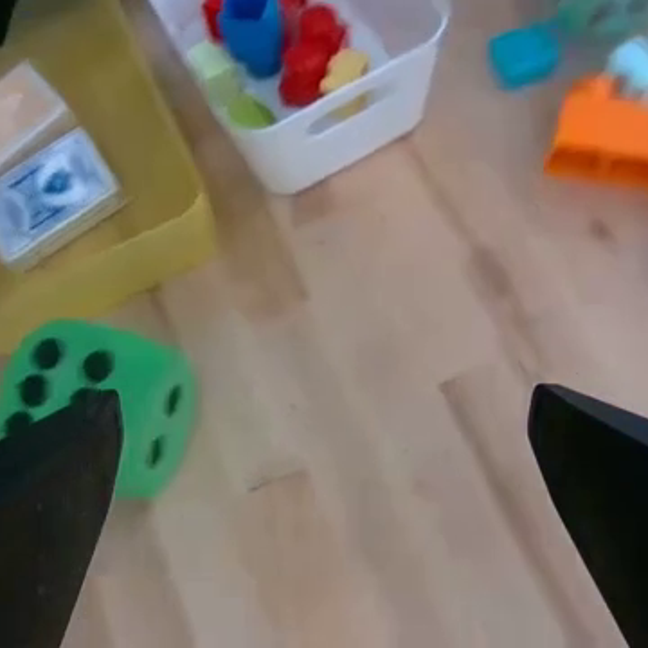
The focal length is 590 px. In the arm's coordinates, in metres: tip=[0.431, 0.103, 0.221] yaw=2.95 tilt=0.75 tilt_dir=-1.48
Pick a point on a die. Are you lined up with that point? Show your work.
Die: at (137, 375)
Going straight down, the gripper lands at: (408, 495)
Error right in the picture ≈ -0.122 m
Error up in the picture ≈ 0.054 m
Picture right, in the arm's axes = (cos(yaw), sin(yaw)) = (cos(2.95), sin(2.95)) = (-0.982, 0.190)
Picture up, in the arm's axes = (-sin(yaw), cos(yaw)) = (-0.190, -0.982)
Move = error right × picture right + error up × picture up = -0.122 × (-0.982, 0.190) + 0.054 × (-0.190, -0.982) = (0.110, -0.076) m
New position = tip + move = (0.431, 0.103) + (0.110, -0.076) = (0.541, 0.027) m
Length of the move = √(0.110² + (-0.076)²) = 0.134 m
Lined up (within 0.02 m)? 0.134 ≥ 0.02, so no
